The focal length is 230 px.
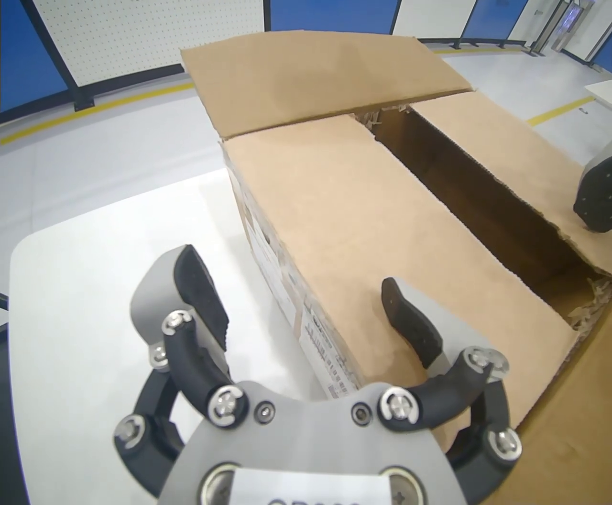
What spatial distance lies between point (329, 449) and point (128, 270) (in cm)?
31.1

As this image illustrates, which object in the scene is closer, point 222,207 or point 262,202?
point 262,202

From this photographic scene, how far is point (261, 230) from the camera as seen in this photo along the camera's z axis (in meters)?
0.151

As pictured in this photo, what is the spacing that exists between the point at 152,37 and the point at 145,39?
0.055 meters

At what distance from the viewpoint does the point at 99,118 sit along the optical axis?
4.552ft

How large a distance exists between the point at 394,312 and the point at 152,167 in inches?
60.41

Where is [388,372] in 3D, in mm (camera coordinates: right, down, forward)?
(34, 53, 99)

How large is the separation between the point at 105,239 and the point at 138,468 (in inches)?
12.73

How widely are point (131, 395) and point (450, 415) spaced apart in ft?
0.892

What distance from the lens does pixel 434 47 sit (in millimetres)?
2589

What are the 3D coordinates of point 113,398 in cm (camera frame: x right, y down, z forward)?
(-18.9, 13.9, 20.2)

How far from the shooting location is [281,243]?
120 millimetres

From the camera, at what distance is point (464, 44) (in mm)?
2795

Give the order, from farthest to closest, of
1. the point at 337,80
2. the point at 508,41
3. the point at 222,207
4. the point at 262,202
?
the point at 508,41 > the point at 222,207 > the point at 337,80 > the point at 262,202

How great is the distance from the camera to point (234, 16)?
1.577m

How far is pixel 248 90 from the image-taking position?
0.571 feet

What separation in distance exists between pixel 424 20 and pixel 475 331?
11.993 ft

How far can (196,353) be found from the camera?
70 mm

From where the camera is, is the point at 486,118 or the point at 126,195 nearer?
the point at 486,118

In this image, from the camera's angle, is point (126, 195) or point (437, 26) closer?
point (126, 195)

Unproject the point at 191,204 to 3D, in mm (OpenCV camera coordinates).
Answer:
(-172, -68, 319)

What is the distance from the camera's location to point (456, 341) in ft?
0.256

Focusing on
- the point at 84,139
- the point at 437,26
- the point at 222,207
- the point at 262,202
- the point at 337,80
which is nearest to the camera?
the point at 262,202
